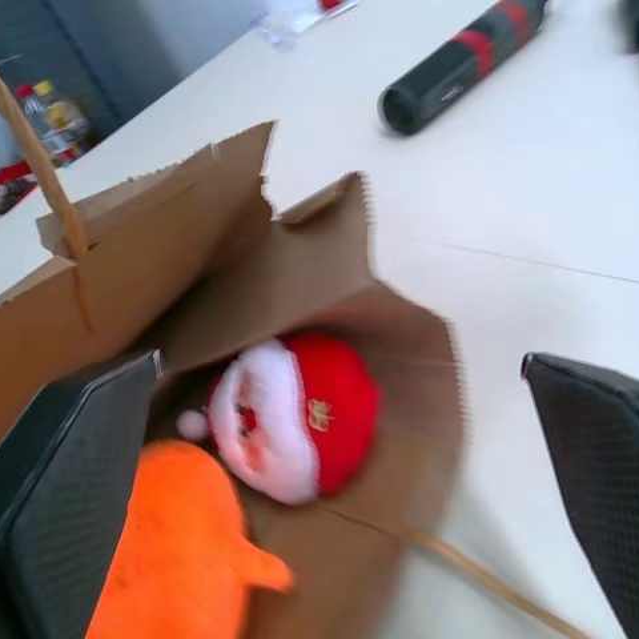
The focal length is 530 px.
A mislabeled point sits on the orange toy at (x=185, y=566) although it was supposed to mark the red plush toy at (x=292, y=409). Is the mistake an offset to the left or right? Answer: Left
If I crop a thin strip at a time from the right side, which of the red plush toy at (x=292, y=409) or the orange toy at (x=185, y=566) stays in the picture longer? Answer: The orange toy
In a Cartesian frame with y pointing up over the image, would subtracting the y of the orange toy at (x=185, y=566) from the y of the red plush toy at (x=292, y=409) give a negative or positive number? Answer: Positive
